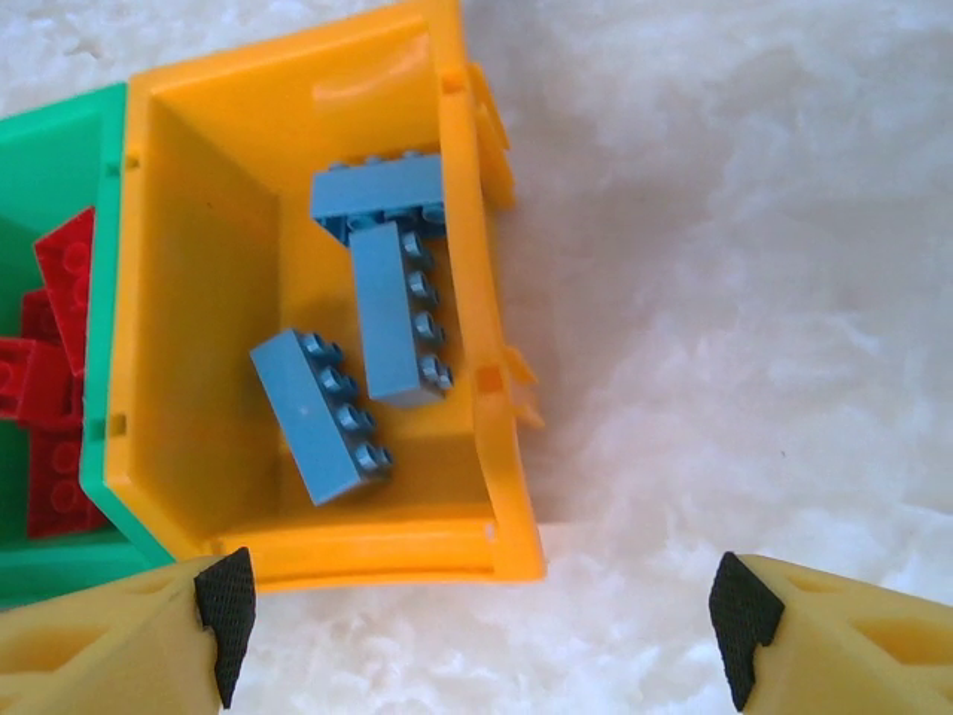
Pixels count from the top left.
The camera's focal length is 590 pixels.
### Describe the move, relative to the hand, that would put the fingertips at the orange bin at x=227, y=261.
left by 3.8 in; up by 0.4 in; forward by 6.0 in

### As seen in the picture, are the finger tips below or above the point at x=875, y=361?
below

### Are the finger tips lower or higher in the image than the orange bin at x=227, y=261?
lower

